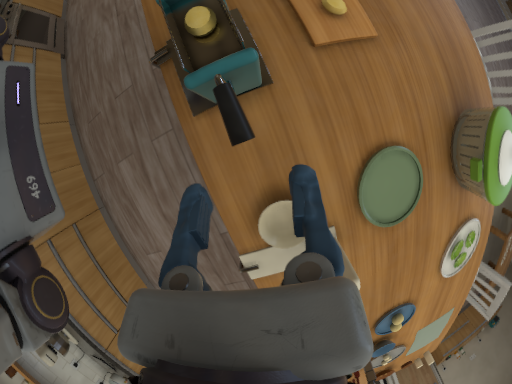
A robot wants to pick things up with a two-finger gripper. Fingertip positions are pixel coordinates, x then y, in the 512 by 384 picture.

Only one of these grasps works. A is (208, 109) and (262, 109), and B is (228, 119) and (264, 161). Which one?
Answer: A

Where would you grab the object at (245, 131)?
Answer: [[214, 118], [252, 101]]

